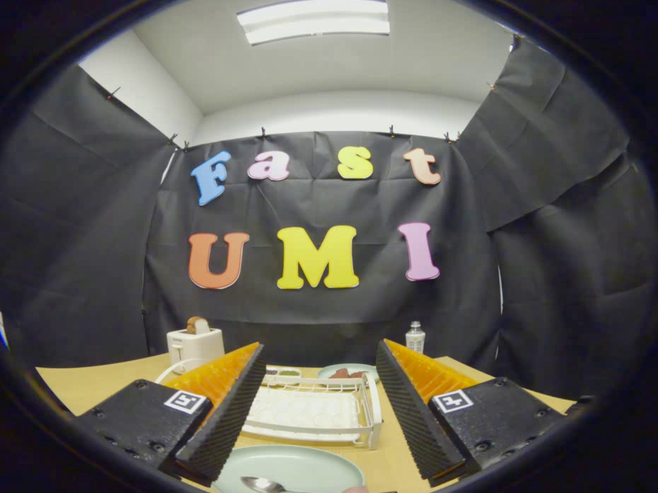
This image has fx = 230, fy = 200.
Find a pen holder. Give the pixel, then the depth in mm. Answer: I can't answer that: there isn't a pen holder in the photo.
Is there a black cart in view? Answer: no
How far is it from the surface at <317, 155> over to the surface at <395, 154> in mm? Answer: approximately 446 millimetres
From where this photo was taken, how far away is the white toaster in mm? Answer: approximately 522 millimetres
